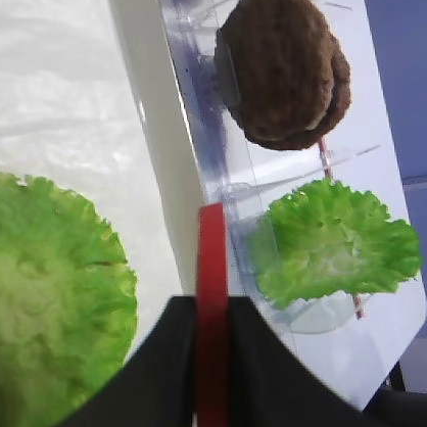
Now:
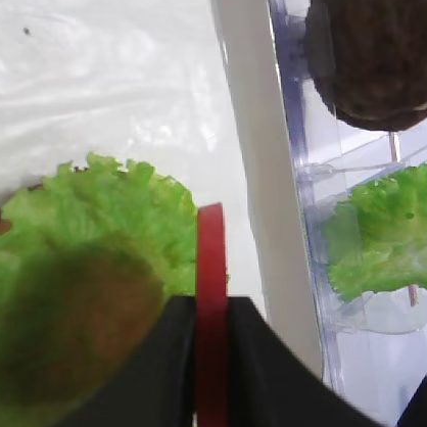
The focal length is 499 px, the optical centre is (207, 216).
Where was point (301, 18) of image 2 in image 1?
[211, 57]
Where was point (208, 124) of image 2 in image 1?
[121, 148]
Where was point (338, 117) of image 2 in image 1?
[250, 141]
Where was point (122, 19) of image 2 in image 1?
[31, 63]
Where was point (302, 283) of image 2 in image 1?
hidden
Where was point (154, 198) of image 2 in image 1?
[56, 208]
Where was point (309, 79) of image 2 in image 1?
[225, 109]
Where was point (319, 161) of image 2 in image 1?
[238, 181]
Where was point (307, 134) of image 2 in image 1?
[228, 158]
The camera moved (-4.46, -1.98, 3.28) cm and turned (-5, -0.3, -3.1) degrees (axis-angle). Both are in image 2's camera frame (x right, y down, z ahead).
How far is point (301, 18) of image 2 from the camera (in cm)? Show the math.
Match in image 1: (211, 57)
Lens distortion: small
Without the rotation = (211, 57) rotated by (5, 0.3, 3.1) degrees = (224, 8)
Parallax in x = 224 - 301 = -77 px
Pixels from centre = 224 - 207 = 17 px
Depth = (focal length · move right - pixels from centre · move ahead) / parallax = (499 · (-4.46) - 17 · 3.28) / (-77) = (-2225.54 - 55.76) / (-77) = -2281.3 / (-77) = 29.6 cm
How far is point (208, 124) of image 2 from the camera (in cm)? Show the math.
Match in image 1: (121, 148)
Lens distortion: small
Without the rotation = (121, 148) rotated by (5, 0.3, 3.1) degrees = (127, 99)
Parallax in x = 127 - 208 = -81 px
Pixels from centre = 127 - 207 = -80 px
Depth = (focal length · move right - pixels from centre · move ahead) / parallax = (499 · (-4.46) - (-80) · 3.28) / (-81) = (-2225.54 - (-262.4)) / (-81) = -1963.14 / (-81) = 24.2 cm
